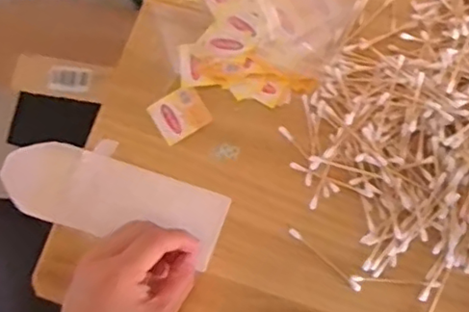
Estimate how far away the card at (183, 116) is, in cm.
52.6
